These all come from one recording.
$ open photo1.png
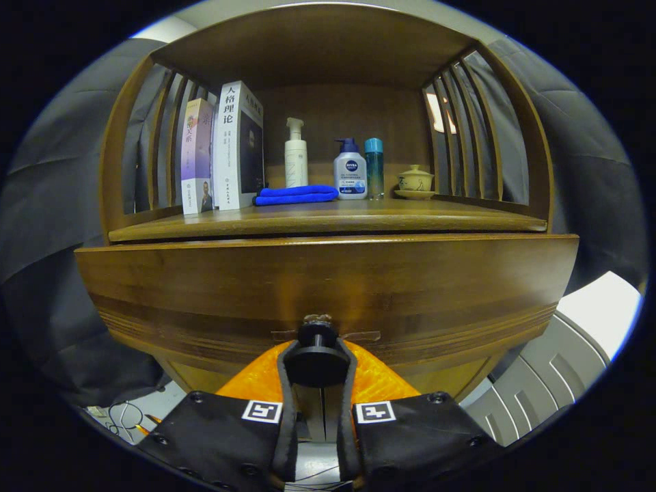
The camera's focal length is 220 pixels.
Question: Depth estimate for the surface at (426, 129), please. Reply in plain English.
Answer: The surface at (426, 129) is at a depth of 44.6cm.

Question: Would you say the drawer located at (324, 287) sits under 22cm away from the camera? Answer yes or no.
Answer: yes

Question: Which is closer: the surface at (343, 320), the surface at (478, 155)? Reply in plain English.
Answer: Of the surface at (343, 320) and the surface at (478, 155), the camera is closer to the surface at (343, 320).

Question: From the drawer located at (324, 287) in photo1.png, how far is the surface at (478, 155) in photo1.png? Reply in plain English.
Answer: As the crow flies, the drawer located at (324, 287) in photo1.png to the surface at (478, 155) in photo1.png is 35.9cm.

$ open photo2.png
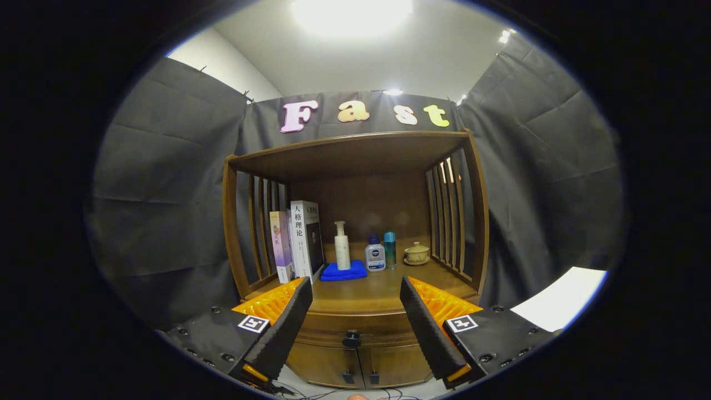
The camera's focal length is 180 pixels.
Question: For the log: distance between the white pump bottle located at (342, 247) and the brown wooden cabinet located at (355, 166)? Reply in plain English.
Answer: The distance separating the white pump bottle located at (342, 247) and the brown wooden cabinet located at (355, 166) is roughly 28.3cm.

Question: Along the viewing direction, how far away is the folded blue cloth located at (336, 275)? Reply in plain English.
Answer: The folded blue cloth located at (336, 275) is at a depth of 48.4cm.

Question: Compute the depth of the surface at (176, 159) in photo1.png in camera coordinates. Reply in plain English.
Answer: Seen from the camera, the surface at (176, 159) in photo1.png lies at a depth of 30.3cm.

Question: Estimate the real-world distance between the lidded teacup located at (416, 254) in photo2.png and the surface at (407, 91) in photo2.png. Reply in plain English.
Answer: The actual distance between the lidded teacup located at (416, 254) in photo2.png and the surface at (407, 91) in photo2.png is close to 289.4cm.

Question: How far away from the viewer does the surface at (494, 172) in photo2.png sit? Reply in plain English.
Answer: The distance between the camera and the surface at (494, 172) in photo2.png comes out to 92.8cm.

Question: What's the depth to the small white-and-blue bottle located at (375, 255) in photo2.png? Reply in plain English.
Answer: In camera coordinates, the small white-and-blue bottle located at (375, 255) in photo2.png has a depth of 53.3cm.

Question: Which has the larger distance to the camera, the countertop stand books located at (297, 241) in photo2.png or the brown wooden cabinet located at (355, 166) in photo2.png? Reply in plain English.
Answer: Between the countertop stand books located at (297, 241) in photo2.png and the brown wooden cabinet located at (355, 166) in photo2.png, the one lying at greater depth is the brown wooden cabinet.

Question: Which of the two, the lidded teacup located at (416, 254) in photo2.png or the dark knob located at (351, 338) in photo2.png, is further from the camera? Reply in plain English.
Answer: Between the lidded teacup located at (416, 254) in photo2.png and the dark knob located at (351, 338) in photo2.png, the object deeper in the scene is the lidded teacup.

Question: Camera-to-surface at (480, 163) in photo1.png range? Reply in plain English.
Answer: The estimated depth of the surface at (480, 163) in photo1.png from the camera is 28.6cm.

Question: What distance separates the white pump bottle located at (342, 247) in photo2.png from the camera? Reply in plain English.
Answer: The z-distance from the camera to the white pump bottle located at (342, 247) in photo2.png is 54.9cm.

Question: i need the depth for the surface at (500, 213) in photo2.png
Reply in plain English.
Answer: The depth of the surface at (500, 213) in photo2.png is 82.2cm.

